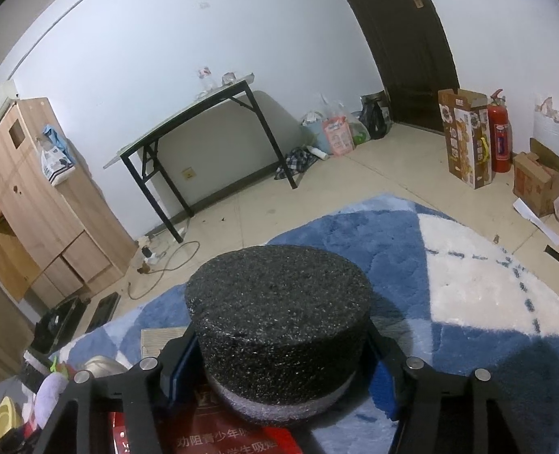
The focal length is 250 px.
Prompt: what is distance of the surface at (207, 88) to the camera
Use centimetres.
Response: 143.6 cm

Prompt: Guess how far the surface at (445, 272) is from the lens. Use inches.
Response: 5.3 in

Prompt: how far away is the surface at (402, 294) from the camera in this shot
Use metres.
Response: 0.138 m

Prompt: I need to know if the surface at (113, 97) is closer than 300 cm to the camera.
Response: Yep

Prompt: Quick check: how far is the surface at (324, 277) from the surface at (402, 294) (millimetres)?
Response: 74 mm

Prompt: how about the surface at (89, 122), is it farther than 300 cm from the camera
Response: Nope

